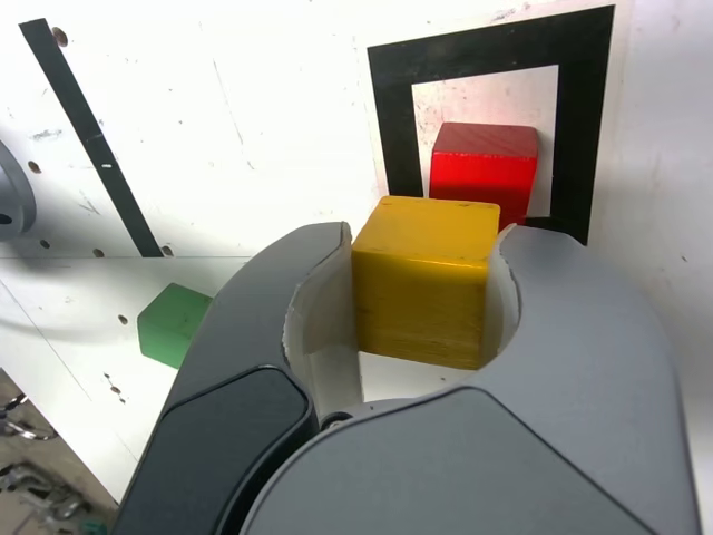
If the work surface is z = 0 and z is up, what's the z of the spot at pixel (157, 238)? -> 0 millimetres.
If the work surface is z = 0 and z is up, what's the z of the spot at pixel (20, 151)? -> 0 millimetres.
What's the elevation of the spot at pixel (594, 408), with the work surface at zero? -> 164 millimetres.
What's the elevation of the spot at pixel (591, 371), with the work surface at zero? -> 158 millimetres.
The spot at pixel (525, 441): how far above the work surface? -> 172 millimetres.
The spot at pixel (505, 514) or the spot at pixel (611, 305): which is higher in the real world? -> The spot at pixel (505, 514).
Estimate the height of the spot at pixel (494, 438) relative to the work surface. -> 172 millimetres.
